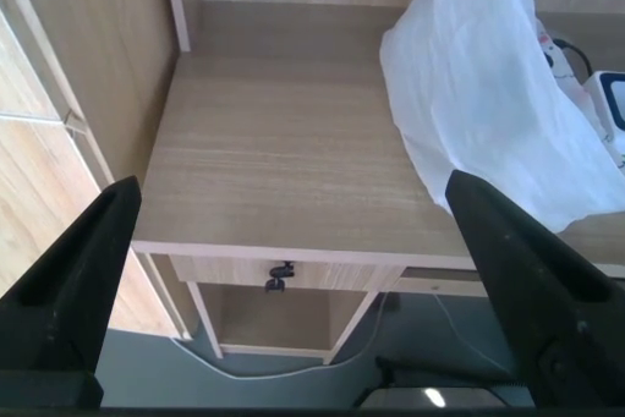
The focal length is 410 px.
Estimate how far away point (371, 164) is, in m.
0.489
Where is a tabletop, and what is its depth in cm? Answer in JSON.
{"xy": [279, 160], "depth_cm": 49.0}
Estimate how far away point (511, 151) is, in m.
0.377
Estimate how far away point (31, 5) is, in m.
0.296
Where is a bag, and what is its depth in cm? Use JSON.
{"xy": [486, 87], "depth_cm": 38.9}
